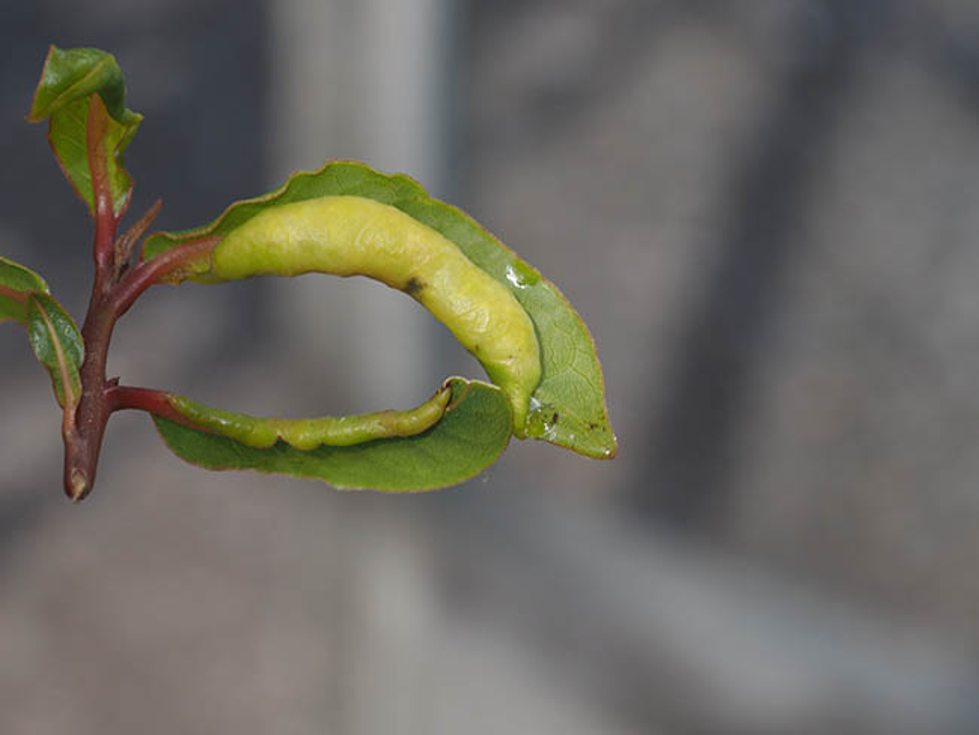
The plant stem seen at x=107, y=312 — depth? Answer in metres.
0.147 m.
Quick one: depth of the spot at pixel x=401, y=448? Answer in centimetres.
14.9 cm.
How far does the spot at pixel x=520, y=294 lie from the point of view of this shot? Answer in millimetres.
151 mm.
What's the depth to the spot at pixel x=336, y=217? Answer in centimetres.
14.6 cm.
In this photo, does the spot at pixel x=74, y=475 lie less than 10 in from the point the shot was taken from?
Yes.
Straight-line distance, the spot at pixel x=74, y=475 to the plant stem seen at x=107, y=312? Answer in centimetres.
1.8 cm.
